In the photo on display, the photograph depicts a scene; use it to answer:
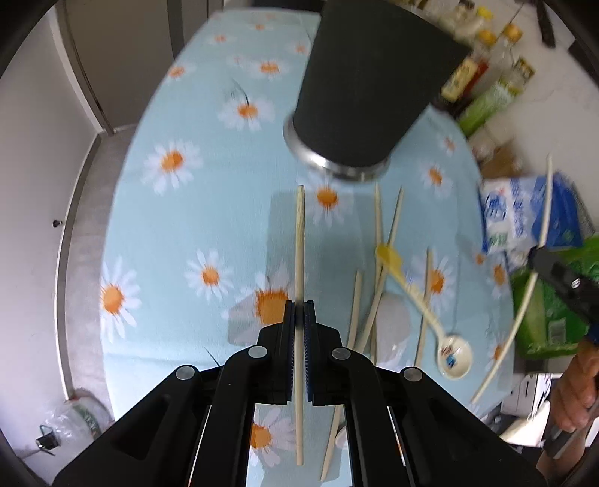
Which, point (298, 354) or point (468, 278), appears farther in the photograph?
point (468, 278)

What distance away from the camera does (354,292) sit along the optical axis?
0.587 ft

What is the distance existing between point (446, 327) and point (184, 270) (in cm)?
24.1

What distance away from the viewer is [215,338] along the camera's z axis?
150mm

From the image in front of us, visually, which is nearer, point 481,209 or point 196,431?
point 196,431

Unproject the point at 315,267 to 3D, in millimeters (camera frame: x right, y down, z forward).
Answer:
(11, 13, 180)

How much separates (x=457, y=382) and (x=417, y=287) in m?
0.122

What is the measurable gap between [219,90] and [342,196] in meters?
0.199

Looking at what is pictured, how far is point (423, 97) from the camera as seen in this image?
118 mm

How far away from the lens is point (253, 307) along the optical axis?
0.162 m

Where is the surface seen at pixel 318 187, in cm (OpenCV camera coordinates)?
(1.6, -5.6, 20.1)

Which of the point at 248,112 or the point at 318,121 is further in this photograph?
the point at 248,112

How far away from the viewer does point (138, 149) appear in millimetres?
178

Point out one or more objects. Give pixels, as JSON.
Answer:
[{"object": "chopstick", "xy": [299, 247]}]

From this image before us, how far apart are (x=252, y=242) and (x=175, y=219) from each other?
0.222ft

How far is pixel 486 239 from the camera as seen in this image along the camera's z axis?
232 mm

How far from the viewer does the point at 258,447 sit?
12.9 cm

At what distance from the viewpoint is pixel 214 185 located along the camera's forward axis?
18.3 cm
